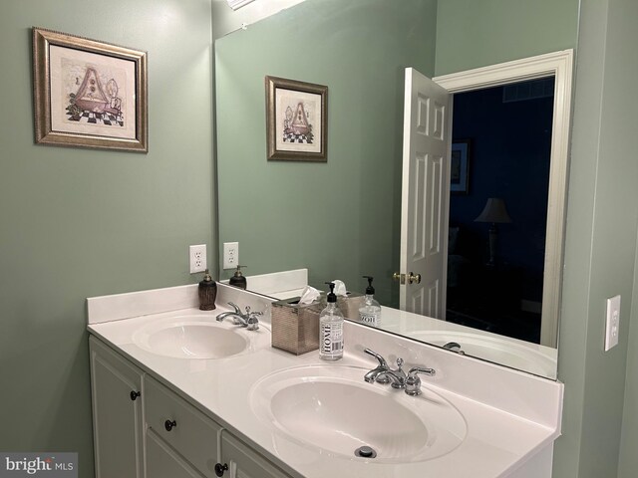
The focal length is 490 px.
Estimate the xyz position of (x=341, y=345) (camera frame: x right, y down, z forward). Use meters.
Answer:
(0.07, 0.32, 1.46)

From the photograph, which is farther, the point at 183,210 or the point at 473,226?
the point at 183,210

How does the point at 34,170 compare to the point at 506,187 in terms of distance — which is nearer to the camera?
the point at 506,187

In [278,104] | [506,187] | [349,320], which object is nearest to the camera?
[506,187]

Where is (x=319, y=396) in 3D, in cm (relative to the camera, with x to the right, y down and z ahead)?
(0, 43, 131)

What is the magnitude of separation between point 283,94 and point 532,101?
3.37 feet

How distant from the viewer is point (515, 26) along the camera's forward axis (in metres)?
1.14

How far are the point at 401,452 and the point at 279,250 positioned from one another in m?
1.01

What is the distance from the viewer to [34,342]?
5.59 feet

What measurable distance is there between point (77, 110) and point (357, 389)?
135 centimetres

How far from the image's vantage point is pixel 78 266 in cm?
177

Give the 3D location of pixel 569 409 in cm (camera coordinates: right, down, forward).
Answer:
(55, 37, 106)

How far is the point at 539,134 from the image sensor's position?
1080 mm

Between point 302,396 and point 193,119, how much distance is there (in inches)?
49.6

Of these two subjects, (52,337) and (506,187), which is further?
(52,337)

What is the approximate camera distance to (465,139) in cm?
122

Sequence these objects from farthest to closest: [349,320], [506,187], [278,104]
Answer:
[278,104] → [349,320] → [506,187]

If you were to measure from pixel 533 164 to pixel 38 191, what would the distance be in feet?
5.09

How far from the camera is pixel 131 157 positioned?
1.86 metres

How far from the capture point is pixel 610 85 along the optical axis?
1007 millimetres

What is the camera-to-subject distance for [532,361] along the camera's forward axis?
44.8 inches

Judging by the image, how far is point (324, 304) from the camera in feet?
5.21

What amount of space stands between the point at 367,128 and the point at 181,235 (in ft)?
3.02
